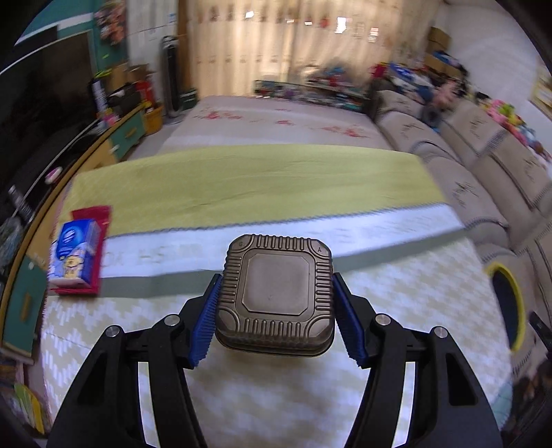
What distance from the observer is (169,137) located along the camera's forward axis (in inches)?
52.21

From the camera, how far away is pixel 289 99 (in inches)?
76.78

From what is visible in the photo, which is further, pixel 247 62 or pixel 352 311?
pixel 247 62

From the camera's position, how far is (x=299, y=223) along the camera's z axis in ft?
0.704

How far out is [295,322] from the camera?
8.1cm

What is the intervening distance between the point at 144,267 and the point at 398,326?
0.194m

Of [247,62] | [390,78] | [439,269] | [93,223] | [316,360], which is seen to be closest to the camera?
[316,360]

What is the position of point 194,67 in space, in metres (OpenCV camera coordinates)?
(-0.931, -1.877, 1.832)

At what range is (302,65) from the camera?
200.1 cm

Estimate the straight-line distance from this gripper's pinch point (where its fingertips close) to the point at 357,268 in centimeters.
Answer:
10.0

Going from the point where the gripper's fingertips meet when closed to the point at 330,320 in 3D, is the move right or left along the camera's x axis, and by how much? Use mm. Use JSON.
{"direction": "right", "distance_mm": 24}

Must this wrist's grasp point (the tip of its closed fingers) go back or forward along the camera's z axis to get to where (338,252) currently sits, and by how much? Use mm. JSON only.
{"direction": "forward", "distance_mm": 69}

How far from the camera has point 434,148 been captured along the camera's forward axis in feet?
3.585

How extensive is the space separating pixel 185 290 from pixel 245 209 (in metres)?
0.101

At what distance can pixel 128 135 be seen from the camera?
4.244 ft

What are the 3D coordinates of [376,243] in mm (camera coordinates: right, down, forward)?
(111, 18, 211)

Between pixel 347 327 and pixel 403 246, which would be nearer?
pixel 347 327

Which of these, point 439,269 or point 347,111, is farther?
point 347,111

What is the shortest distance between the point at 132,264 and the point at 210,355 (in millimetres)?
110

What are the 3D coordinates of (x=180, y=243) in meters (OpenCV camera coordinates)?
(-0.088, 0.015, 0.185)

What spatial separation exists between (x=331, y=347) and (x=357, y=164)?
230mm

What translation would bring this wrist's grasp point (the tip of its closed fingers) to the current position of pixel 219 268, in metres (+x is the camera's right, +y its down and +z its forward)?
(-0.046, 0.001, 0.045)

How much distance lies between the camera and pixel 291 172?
0.798 feet

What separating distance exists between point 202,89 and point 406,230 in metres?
2.699

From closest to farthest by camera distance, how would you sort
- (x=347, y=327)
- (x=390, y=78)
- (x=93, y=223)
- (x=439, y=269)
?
(x=347, y=327)
(x=93, y=223)
(x=439, y=269)
(x=390, y=78)

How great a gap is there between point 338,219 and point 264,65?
259.1cm

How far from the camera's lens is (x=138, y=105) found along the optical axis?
134.7cm
